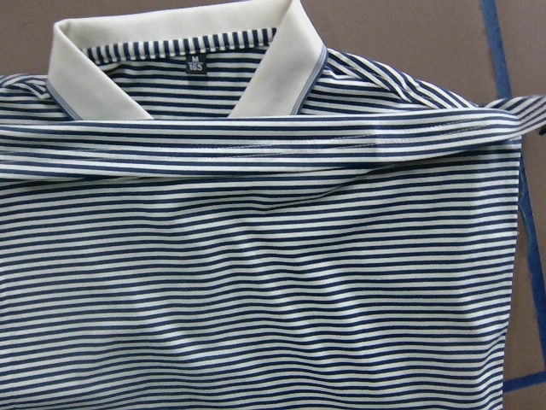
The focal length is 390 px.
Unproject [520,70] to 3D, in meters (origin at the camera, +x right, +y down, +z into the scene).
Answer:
(0.179, -0.097, 0.286)

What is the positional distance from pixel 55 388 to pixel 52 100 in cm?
21.4

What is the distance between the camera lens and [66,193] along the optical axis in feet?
0.923

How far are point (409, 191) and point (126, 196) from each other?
20.4 centimetres

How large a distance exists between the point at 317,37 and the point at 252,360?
24.1 centimetres

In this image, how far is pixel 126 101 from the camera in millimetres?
272

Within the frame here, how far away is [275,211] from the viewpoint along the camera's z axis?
0.945 ft

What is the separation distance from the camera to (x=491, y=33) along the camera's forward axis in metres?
0.281

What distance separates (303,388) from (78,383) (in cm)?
17.1

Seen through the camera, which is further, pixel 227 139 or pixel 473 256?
pixel 473 256

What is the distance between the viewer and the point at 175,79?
0.278m

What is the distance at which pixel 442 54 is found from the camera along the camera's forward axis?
0.279m

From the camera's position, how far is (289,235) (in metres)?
0.288

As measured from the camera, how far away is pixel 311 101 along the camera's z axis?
28.3 centimetres

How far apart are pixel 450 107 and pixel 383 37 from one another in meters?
0.069

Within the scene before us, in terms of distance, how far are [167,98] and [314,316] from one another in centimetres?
19.2

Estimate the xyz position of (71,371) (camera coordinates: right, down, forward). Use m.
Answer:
(-0.154, 0.127, 0.298)

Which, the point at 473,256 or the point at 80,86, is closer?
the point at 80,86

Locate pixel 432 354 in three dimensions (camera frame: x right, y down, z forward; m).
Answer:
(0.122, 0.115, 0.302)

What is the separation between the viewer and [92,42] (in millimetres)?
268
